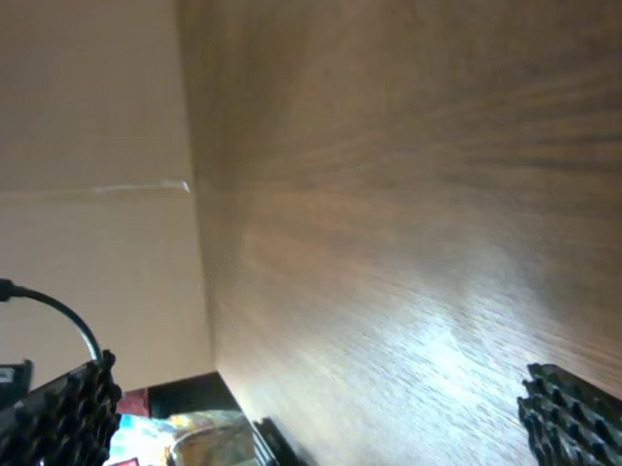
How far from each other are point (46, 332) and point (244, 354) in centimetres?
39.6

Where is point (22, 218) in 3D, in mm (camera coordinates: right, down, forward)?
(-498, -26, 734)

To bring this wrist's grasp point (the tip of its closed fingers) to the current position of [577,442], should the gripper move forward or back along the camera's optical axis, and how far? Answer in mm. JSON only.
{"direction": "back", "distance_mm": 19}

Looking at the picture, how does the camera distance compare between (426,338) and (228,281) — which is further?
(228,281)

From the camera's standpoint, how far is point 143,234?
813 millimetres

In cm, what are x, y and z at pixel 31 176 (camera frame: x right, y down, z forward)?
(-48.1, -9.7, 73.1)

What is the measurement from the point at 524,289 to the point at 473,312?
0.113ft

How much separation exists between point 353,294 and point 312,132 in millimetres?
137

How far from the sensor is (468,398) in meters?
0.221

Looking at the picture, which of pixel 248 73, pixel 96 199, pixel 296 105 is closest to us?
pixel 296 105

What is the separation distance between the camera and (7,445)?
6.3 centimetres

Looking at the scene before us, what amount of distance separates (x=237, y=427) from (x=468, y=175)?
2.645m

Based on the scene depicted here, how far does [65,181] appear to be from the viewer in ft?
2.467

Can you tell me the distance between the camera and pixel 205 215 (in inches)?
31.24

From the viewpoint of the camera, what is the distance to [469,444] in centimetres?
22.4

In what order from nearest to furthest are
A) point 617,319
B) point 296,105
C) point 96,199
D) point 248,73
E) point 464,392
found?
point 617,319, point 464,392, point 296,105, point 248,73, point 96,199

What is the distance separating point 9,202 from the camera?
0.724 m

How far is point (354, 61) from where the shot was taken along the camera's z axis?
0.930 feet

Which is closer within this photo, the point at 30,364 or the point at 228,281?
the point at 30,364

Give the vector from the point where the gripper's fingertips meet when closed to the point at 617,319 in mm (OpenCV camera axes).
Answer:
(108, -4, 53)

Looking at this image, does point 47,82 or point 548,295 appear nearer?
point 548,295

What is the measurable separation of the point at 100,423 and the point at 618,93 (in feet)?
0.589

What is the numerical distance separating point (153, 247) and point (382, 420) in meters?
0.641

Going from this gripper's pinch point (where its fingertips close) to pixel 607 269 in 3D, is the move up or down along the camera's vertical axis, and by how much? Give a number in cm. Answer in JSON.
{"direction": "up", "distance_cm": 2.1}

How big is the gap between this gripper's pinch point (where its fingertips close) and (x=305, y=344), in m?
0.334

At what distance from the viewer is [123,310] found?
81.5 centimetres

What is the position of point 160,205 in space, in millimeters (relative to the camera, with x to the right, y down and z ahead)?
(-291, -54, 819)
